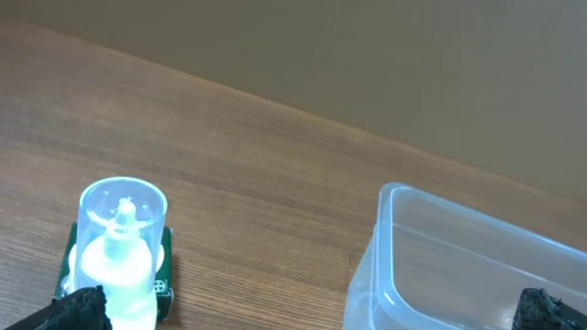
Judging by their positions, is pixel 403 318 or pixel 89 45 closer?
pixel 403 318

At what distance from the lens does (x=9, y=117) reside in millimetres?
406

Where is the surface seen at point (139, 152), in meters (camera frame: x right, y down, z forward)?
(-0.150, -0.012, 0.420)

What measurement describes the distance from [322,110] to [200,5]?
21.7cm

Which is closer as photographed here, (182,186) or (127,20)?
(182,186)

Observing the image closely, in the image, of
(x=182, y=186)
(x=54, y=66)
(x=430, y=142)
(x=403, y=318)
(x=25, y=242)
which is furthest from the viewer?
(x=430, y=142)

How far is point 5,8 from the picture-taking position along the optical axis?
58.3cm

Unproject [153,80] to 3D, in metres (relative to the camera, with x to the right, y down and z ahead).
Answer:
(-0.182, -0.110, 0.560)

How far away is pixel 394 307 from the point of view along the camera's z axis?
0.217m

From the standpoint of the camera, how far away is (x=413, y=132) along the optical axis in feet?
2.051

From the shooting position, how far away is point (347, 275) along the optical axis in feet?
1.184

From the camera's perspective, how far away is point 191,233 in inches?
13.73

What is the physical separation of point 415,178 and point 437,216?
0.233 meters

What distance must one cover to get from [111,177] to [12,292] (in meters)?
0.134

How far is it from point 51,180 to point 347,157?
1.074 ft

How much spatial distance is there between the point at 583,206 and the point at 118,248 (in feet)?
2.362

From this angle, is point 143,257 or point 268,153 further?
point 268,153

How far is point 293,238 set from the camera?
0.380 meters

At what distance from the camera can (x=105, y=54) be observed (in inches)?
22.82

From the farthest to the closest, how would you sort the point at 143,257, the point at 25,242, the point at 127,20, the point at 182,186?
the point at 127,20, the point at 182,186, the point at 25,242, the point at 143,257

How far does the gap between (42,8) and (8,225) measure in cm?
39.9

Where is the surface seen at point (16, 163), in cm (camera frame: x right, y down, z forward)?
(-22.8, -0.2, 35.7)

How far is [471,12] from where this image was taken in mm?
529
